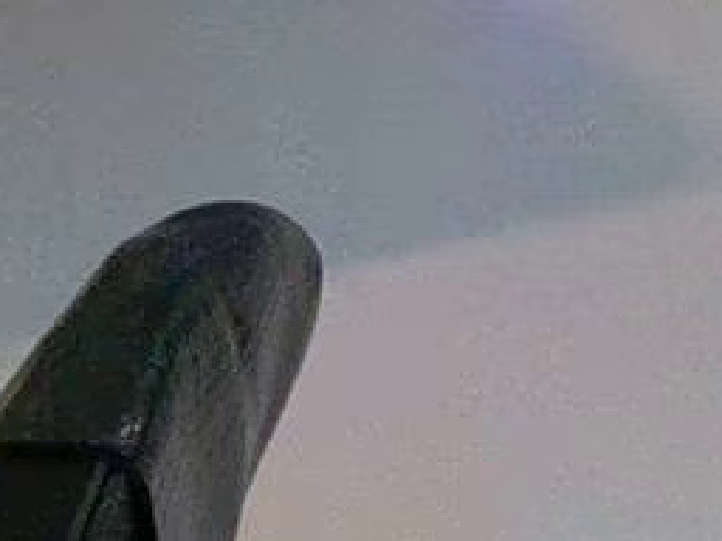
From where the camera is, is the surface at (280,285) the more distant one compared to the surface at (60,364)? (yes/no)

Yes

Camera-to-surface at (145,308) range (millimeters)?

82 mm

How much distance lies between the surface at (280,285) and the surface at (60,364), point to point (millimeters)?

28 mm

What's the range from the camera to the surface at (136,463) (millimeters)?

68 mm

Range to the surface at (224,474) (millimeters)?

86 mm

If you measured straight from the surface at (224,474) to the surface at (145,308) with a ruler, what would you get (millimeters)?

14 mm

